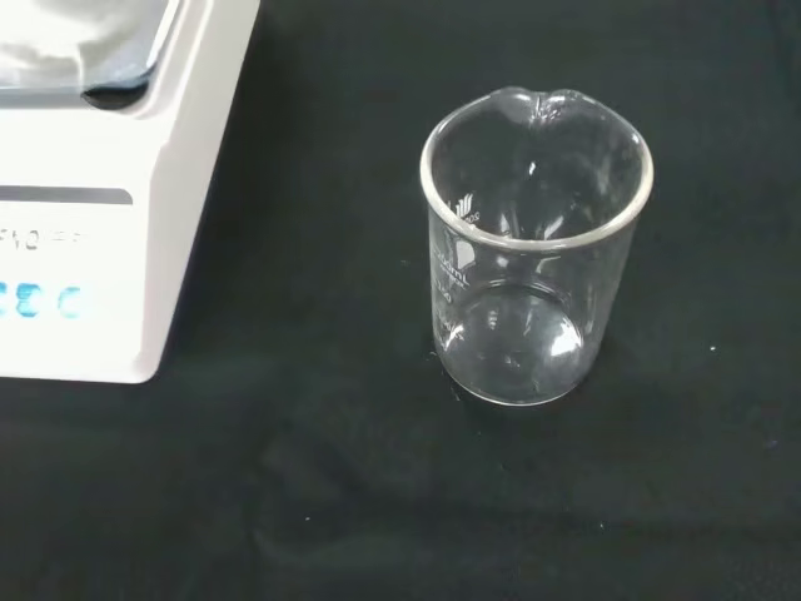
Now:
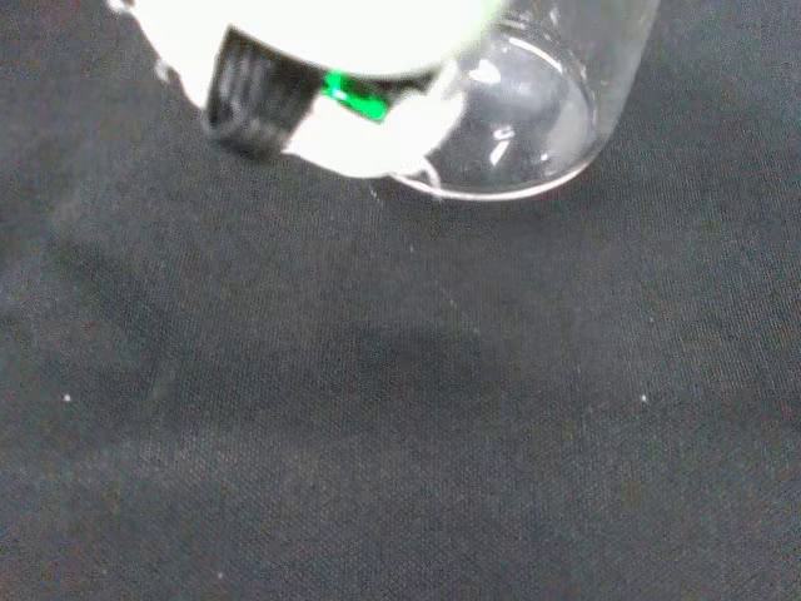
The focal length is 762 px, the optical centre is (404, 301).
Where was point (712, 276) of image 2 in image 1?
[640, 450]
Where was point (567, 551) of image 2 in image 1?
out of view
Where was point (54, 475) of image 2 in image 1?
[302, 554]
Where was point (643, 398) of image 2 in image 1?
[596, 521]
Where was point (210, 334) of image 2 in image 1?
[372, 480]
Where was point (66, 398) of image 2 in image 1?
[304, 514]
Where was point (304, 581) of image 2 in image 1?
out of view
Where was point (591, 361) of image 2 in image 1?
[570, 499]
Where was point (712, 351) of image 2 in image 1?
[636, 495]
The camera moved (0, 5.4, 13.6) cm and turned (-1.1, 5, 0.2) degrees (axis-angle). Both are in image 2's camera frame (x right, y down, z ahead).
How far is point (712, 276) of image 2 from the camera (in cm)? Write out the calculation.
In image 1: (640, 450)
Lens distortion: small
Corrected for the turn = (640, 450) rotated by (1.1, -5, -0.2) degrees = (569, 431)
Parallax in y = 431 - 276 = 155 px
Pixels from centre = 431 - 301 = 130 px
Depth = (focal length * move down - pixels from centre * move ahead) / parallax = (762 * 5.4 - 130 * 13.6) / 155 = (4114.8 - 1768) / 155 = 2346.8 / 155 = 15.1 cm
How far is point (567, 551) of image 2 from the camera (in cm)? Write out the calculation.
In image 1: out of view, so can't triangulate
Estimated depth ~ 12.6 cm
